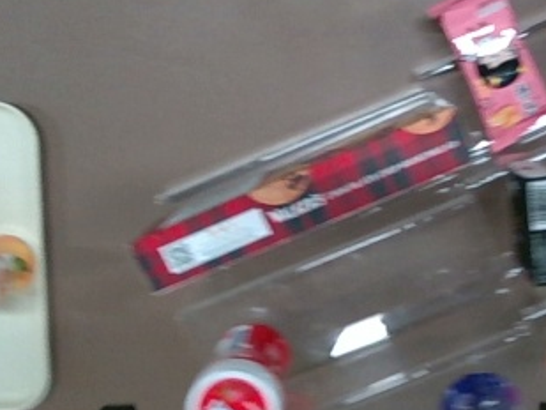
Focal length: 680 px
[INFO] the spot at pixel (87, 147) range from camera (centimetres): 59.3
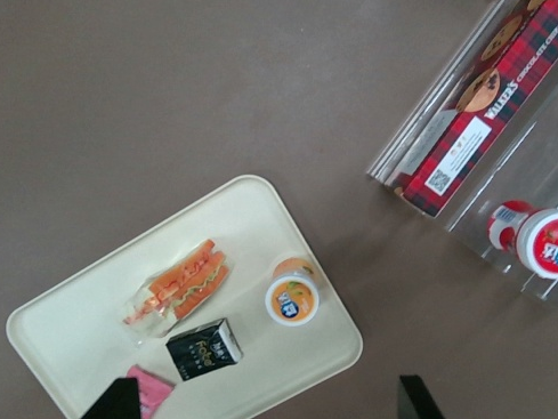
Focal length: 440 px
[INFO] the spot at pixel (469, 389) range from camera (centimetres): 53.0
